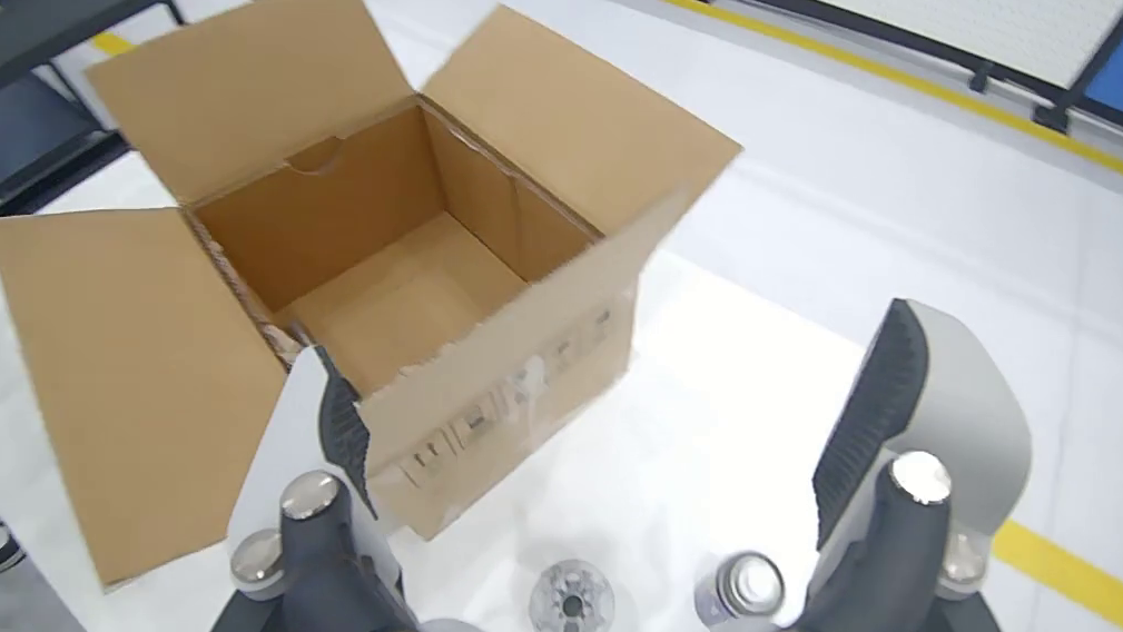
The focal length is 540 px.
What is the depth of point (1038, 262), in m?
1.489
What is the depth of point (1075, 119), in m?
1.918
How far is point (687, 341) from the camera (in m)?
0.548
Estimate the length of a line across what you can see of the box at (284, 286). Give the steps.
Real size ≈ 45.7 cm
Opposite edges: (30, 369), (732, 142)
Size in pixels = sqrt((732 - 30)^2 + (369 - 142)^2) = 738 px
